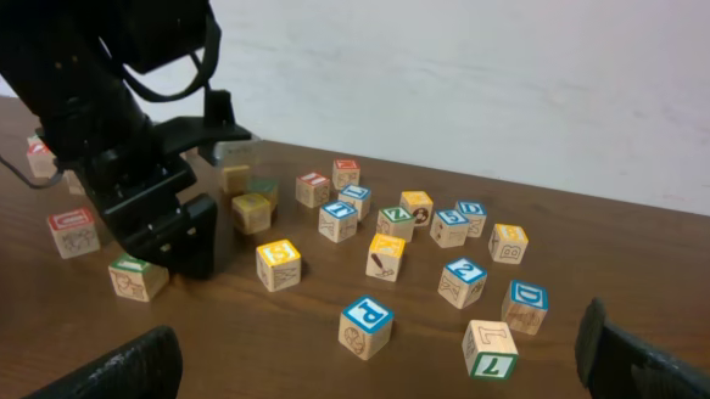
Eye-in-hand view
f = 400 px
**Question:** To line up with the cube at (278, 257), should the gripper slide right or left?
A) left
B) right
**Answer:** A)

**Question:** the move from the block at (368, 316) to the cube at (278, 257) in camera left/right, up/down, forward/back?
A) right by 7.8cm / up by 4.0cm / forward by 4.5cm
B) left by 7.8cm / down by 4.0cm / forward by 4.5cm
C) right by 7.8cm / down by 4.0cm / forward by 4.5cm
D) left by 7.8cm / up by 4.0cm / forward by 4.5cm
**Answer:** D)

